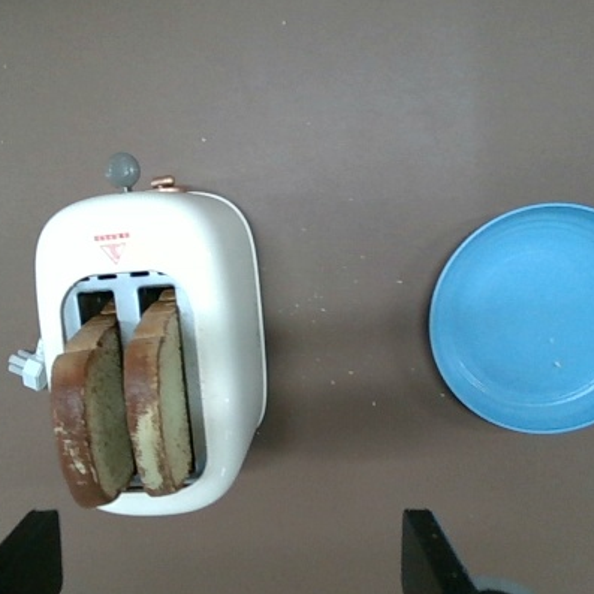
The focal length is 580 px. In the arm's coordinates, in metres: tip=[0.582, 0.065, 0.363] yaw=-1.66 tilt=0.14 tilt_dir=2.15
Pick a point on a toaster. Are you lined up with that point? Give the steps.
Toaster: at (123, 247)
Where the gripper would land: (304, 298)
Gap right in the picture ≈ -0.107 m
Gap up in the picture ≈ 0.062 m
Picture right, in the arm's axes = (cos(yaw), sin(yaw)) = (cos(-1.66), sin(-1.66)) = (-0.089, -0.996)
Picture up, in the arm's axes = (-sin(yaw), cos(yaw)) = (0.996, -0.089)
Move = gap right · picture right + gap up · picture up = -0.107 · (-0.089, -0.996) + 0.062 · (0.996, -0.089) = (0.071, 0.101) m
New position = tip + move = (0.582, 0.065) + (0.071, 0.101) = (0.653, 0.166) m
Length of the move = √(0.071² + 0.101²) = 0.123 m
Lined up (within 0.02 m)? 0.123 ≥ 0.02, so no
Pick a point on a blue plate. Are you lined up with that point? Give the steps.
Blue plate: at (552, 299)
Where the gripper would land: (304, 298)
Gap right in the picture ≈ 0.216 m
Gap up in the picture ≈ -0.001 m
Picture right, in the arm's axes = (cos(yaw), sin(yaw)) = (cos(-1.66), sin(-1.66)) = (-0.089, -0.996)
Picture up, in the arm's axes = (-sin(yaw), cos(yaw)) = (0.996, -0.089)
Move = gap right · picture right + gap up · picture up = 0.216 · (-0.089, -0.996) + (-0.001) · (0.996, -0.089) = (-0.020, -0.215) m
New position = tip + move = (0.582, 0.065) + (-0.020, -0.215) = (0.562, -0.150) m
Length of the move = √((-0.020)² + (-0.215)²) = 0.216 m
Lined up (within 0.02 m)? 0.216 ≥ 0.02, so no
